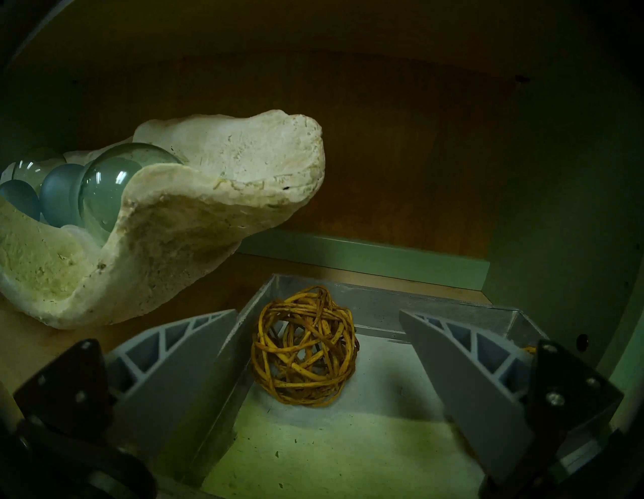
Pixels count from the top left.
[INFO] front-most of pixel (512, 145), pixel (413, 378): pixel (413, 378)
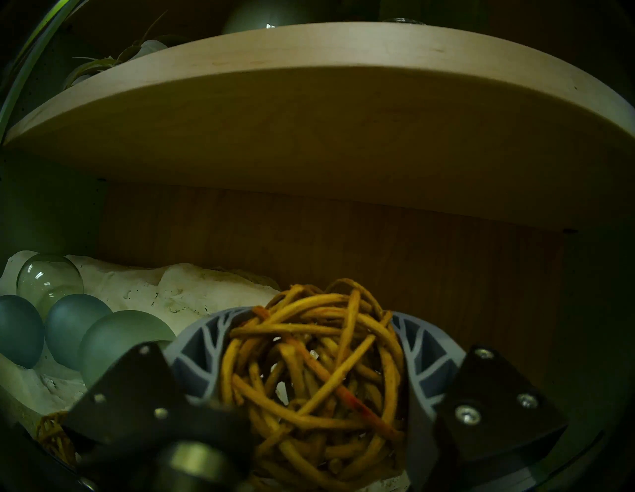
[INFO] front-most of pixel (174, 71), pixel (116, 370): pixel (116, 370)
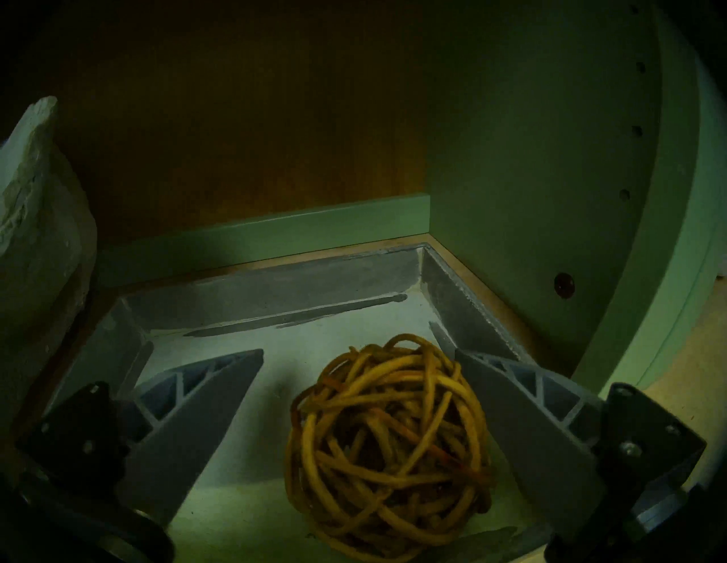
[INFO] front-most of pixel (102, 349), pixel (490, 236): pixel (102, 349)
